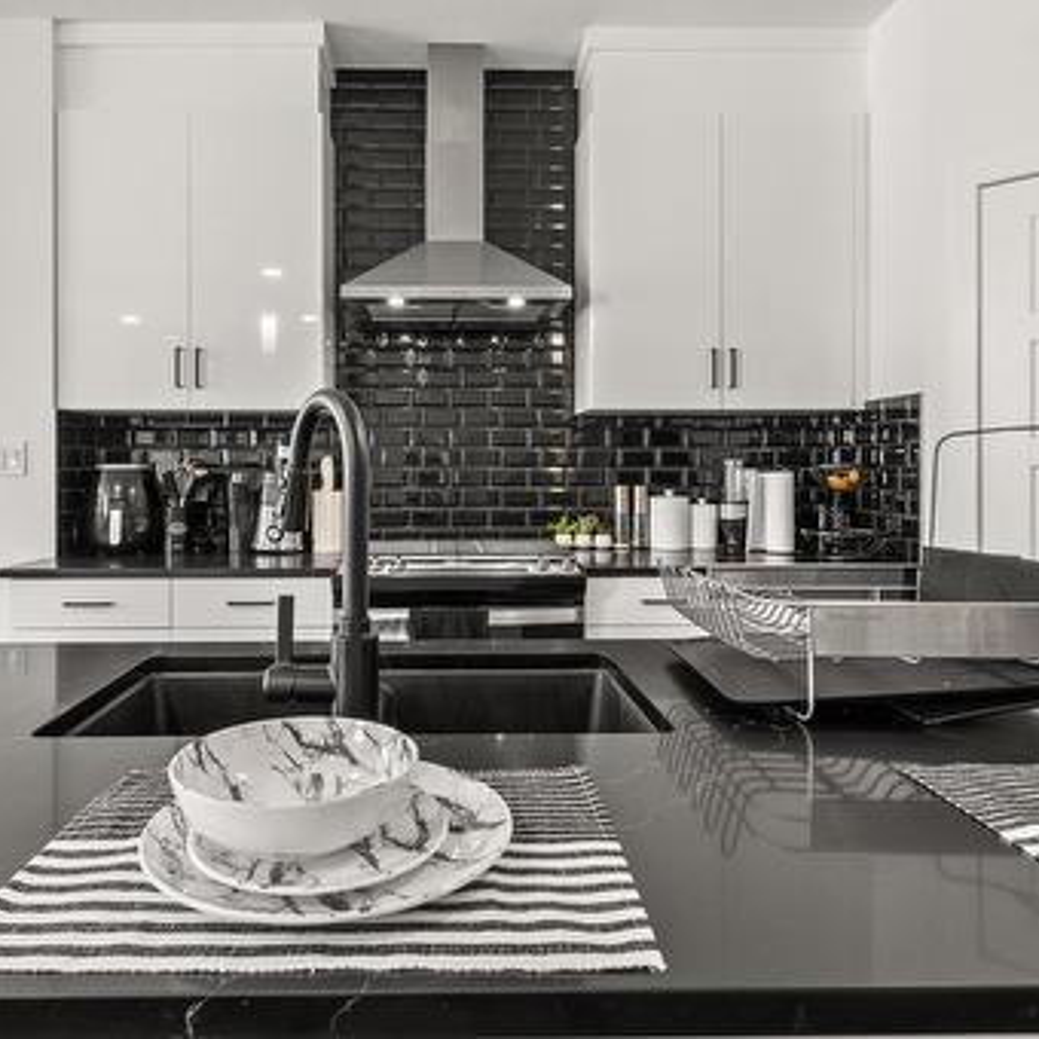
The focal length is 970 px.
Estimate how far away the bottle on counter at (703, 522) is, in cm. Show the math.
Edges: (704, 499), (704, 552)
Actual span ≈ 18.5 cm
Span in the image = 552 - 499 = 53 px
Depth = focal length · actual span / span in the image = 970 · 18.5 / 53 = 338.6 cm
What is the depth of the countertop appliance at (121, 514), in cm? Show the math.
Edges: (125, 463), (125, 555)
Actual span ≈ 31.3 cm
Span in the image = 555 - 463 = 92 px
Depth = focal length · actual span / span in the image = 970 · 31.3 / 92 = 330.0 cm
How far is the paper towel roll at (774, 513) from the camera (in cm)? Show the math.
Edges: (773, 469), (771, 556)
Actual span ≈ 29.8 cm
Span in the image = √((773 - 771)² + (556 - 469)²) = 87 px
Depth = focal length · actual span / span in the image = 970 · 29.8 / 87 = 332.3 cm
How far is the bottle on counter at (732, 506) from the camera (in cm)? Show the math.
Edges: (736, 456), (731, 557)
Actual span ≈ 35.8 cm
Span in the image = √((736 - 731)² + (557 - 456)²) = 101 px
Depth = focal length · actual span / span in the image = 970 · 35.8 / 101 = 343.8 cm
